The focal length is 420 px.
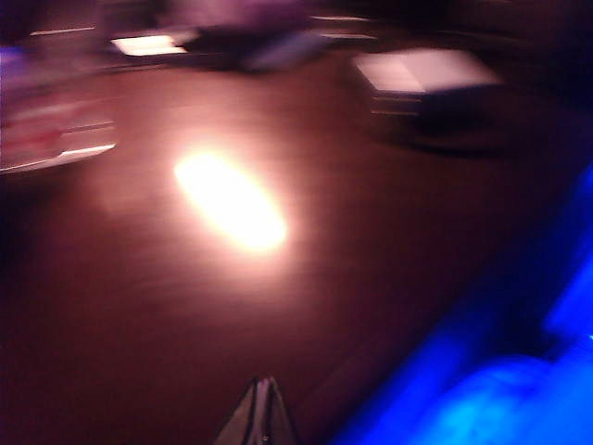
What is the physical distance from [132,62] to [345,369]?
1.380ft

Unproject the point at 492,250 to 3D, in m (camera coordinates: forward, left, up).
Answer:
(0.254, -0.114, -0.018)

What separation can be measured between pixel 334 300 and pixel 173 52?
0.39m

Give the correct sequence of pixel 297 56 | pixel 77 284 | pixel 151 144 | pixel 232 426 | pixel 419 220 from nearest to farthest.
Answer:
pixel 232 426, pixel 77 284, pixel 419 220, pixel 151 144, pixel 297 56

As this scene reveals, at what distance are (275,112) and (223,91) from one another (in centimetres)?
7.1

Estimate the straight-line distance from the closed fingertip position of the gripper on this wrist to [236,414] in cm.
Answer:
1.4

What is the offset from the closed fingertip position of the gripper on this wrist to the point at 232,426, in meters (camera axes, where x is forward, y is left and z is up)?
(-0.016, 0.004, -0.001)

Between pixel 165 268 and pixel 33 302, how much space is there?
70 millimetres

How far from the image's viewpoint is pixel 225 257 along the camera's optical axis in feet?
0.83

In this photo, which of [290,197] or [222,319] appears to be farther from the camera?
[290,197]

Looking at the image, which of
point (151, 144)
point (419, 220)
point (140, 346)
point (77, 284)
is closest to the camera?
point (140, 346)

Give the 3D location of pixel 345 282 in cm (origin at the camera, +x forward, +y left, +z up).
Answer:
(23.7, -2.4, -3.4)

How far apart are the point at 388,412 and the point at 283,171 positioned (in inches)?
7.24

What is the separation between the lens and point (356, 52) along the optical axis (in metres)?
0.49

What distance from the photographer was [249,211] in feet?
0.93

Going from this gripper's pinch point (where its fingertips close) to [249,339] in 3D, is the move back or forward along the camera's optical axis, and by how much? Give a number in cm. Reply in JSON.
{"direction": "forward", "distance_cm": 11.6}

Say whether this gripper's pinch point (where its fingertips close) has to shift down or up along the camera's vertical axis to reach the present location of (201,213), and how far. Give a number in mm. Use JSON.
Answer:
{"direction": "up", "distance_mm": 42}

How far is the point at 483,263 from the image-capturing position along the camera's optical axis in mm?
246

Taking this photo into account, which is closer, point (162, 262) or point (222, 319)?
point (222, 319)

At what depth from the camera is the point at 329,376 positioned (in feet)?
0.65

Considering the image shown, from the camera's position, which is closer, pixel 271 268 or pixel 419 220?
pixel 271 268

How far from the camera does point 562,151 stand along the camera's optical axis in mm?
329

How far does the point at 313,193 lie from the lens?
11.69 inches

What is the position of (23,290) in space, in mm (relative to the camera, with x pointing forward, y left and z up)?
(236, 155, -39)

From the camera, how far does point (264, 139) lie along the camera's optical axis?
352 millimetres

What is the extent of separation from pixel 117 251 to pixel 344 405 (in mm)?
161

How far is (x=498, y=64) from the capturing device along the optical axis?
442 millimetres
